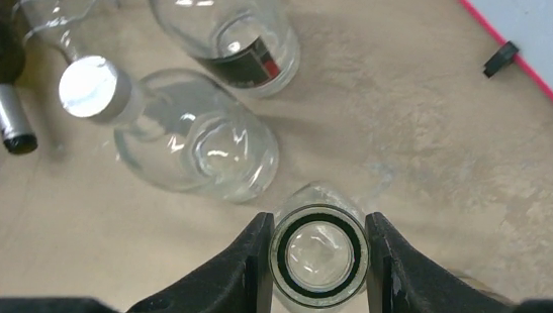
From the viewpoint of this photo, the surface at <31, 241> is 500mm away.
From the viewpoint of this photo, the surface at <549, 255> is 373mm away.
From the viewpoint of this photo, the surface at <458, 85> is 416mm away.
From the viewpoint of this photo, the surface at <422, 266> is 93mm away.
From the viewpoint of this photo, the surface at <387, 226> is 121mm away.
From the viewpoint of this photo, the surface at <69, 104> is 237mm away.
